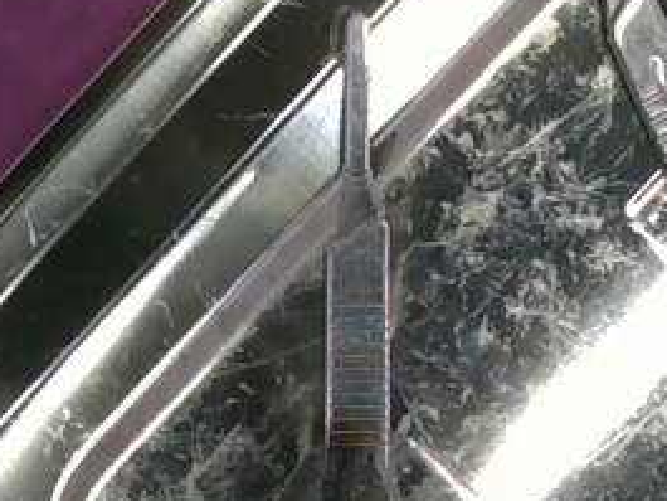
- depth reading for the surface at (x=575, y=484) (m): 0.153
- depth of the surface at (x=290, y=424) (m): 0.155
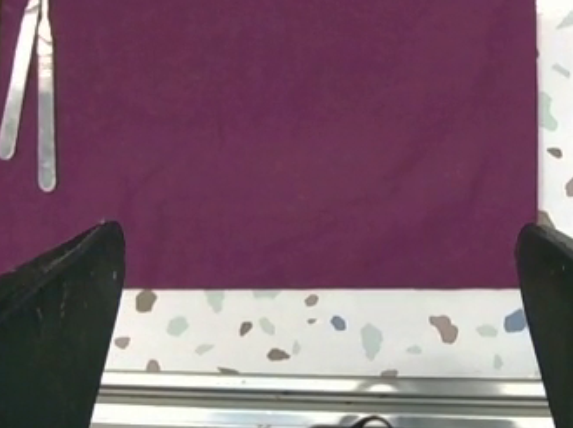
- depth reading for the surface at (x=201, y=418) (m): 0.433
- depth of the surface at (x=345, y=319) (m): 0.408
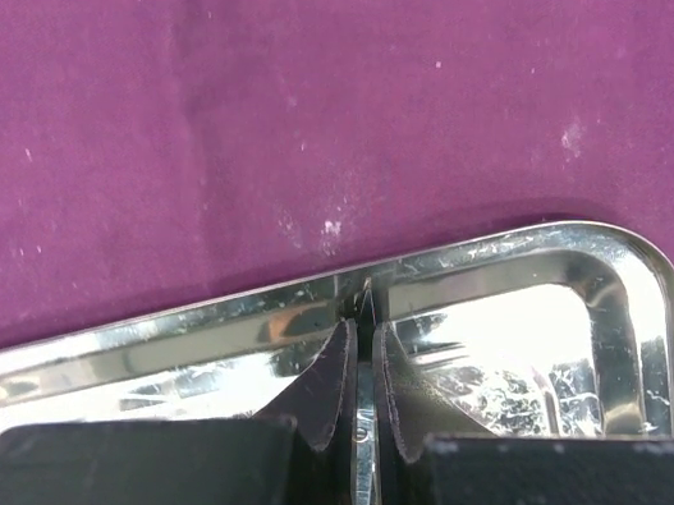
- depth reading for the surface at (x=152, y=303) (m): 0.152
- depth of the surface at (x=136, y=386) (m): 0.159
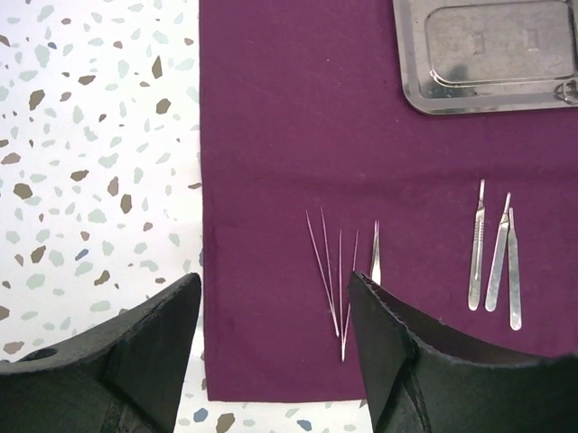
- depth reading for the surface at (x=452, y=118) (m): 0.377
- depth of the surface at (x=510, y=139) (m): 0.374
